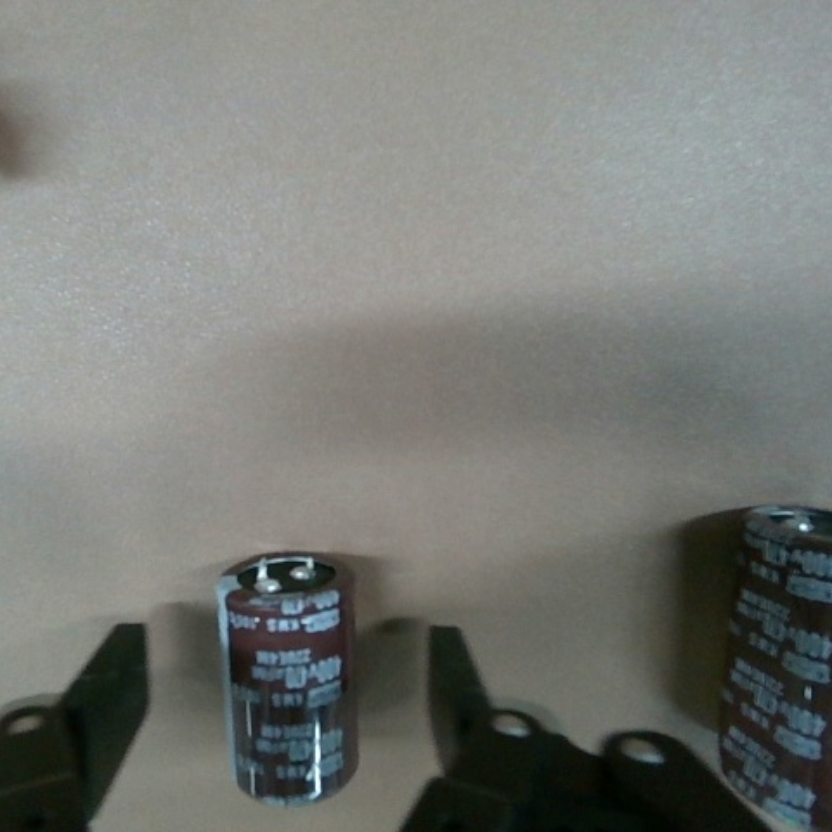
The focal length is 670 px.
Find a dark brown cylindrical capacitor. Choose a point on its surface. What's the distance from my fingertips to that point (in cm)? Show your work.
Where the fingertips would meet: pixel (285, 677), depth: about 16.4 cm
Dark brown cylindrical capacitor: pixel (285, 605), depth: about 12.8 cm
Ahead = object depth - fingertip depth = 12.8 - 16.4 = -3.6 cm
Right of the fingertips: about 0.2 cm
Down from the fingertips: about -2.7 cm
Straight-line distance = sqrt(ahead^2 + right^2 + down^2) = sqrt((-3.6)^2 + 0.2^2 + (-2.7)^2) = 4.5 cm
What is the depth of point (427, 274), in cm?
15.0
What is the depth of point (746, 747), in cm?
14.4
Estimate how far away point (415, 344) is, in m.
0.153
